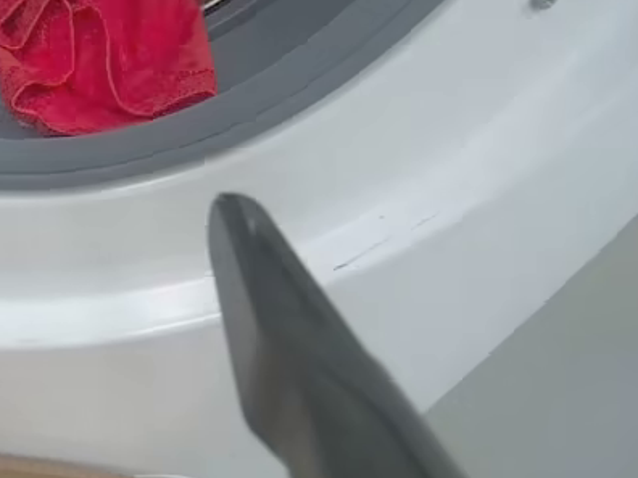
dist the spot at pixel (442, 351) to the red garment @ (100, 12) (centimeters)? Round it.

24 cm

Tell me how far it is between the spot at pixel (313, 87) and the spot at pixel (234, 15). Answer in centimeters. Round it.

5 cm

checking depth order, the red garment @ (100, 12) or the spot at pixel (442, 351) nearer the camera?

the red garment @ (100, 12)

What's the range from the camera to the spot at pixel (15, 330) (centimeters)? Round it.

34 cm

